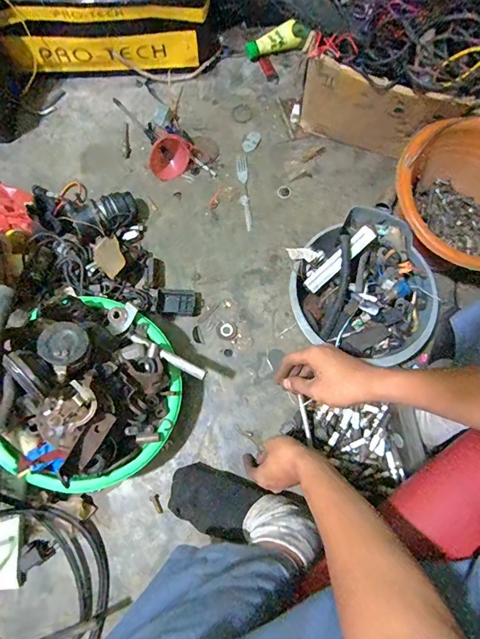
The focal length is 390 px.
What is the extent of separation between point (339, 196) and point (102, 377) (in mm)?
555

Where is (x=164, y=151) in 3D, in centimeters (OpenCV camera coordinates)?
(-14.7, -32.9, 75.6)

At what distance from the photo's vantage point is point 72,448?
49.7cm

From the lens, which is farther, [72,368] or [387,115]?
[387,115]

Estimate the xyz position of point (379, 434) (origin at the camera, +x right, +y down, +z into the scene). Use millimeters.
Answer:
(228, 189, 635)

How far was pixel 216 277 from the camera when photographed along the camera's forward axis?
724mm

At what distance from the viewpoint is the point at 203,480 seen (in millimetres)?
618

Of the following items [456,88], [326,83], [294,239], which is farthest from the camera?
[294,239]

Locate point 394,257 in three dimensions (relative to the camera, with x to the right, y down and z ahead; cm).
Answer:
(24.9, -10.0, 62.5)

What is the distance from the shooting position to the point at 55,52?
0.766 meters

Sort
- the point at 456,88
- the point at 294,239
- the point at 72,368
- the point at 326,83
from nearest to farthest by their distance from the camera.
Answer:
the point at 72,368, the point at 456,88, the point at 326,83, the point at 294,239

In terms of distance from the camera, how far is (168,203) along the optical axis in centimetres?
76.1

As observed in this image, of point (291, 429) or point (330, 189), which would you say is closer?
point (291, 429)

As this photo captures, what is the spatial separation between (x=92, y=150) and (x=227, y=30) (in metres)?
0.371

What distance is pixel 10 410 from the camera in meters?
0.475

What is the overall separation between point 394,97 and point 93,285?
0.582 meters

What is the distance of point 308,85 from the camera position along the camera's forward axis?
67.2 cm

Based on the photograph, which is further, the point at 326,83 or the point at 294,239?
the point at 294,239

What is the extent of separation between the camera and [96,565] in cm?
61.0

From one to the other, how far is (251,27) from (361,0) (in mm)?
304

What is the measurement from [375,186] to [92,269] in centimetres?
56.0

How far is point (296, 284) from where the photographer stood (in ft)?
2.014

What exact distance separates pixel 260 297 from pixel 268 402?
190 mm
